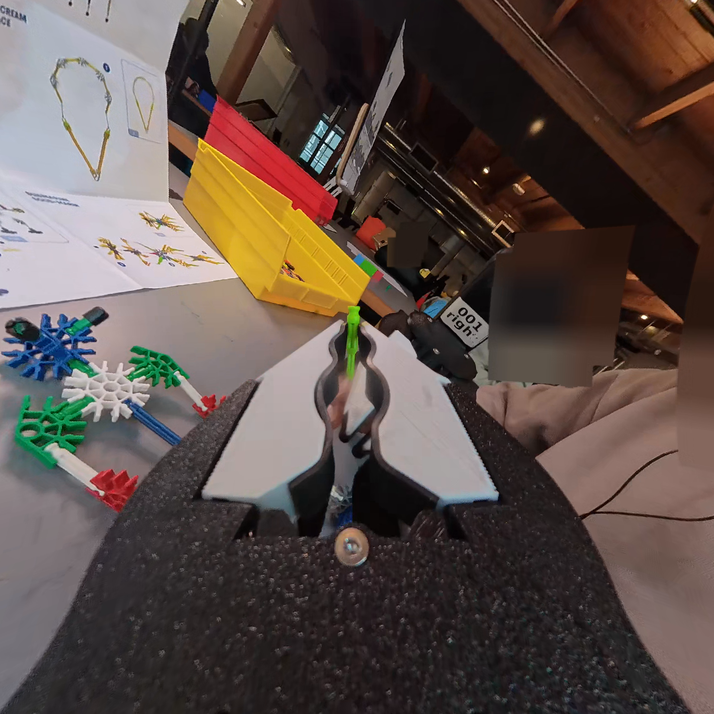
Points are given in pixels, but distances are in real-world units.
direct distance the spot at [487, 86]–the spot at [63, 220]: 441.4 centimeters
distance from camera to the spot at [63, 220]: 27.6 centimeters
depth at the spot at [541, 178]: 358.5 centimeters
the spot at [487, 86] z distance from camera: 324.3 centimeters
depth order the spot at [266, 556] vs the spot at [443, 401] - farther: the spot at [443, 401]
camera range to the spot at [219, 472]: 6.8 centimeters
